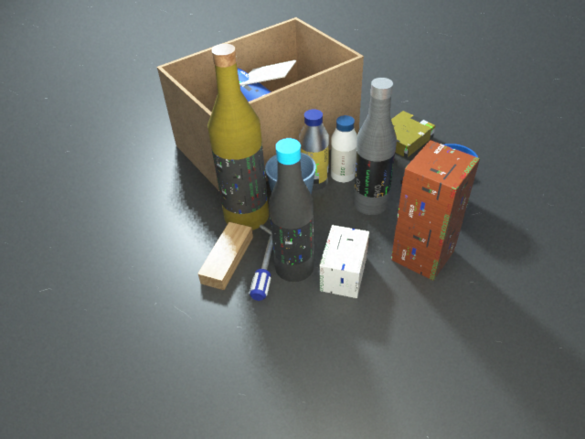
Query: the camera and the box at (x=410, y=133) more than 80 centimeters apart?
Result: yes
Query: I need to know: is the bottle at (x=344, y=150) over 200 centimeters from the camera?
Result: no
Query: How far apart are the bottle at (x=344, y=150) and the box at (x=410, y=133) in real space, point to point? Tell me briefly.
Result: Roughly 17.4 centimeters in a straight line.
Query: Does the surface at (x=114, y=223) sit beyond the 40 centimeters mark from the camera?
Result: yes
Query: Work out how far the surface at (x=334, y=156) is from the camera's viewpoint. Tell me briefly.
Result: It's roughly 91.0 centimeters from the lens.
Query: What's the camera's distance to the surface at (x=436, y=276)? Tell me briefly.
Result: I'd estimate 78.1 centimeters.
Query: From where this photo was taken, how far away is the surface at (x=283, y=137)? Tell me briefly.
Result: 91.1 centimeters from the camera.
